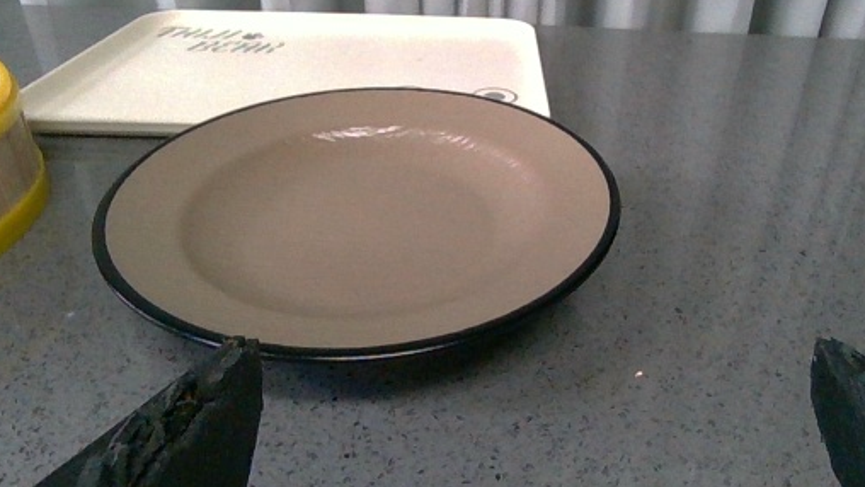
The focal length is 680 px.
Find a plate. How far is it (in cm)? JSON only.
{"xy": [348, 223], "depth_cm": 34.5}
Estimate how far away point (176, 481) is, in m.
0.07
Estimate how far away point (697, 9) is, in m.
0.71
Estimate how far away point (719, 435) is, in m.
0.25
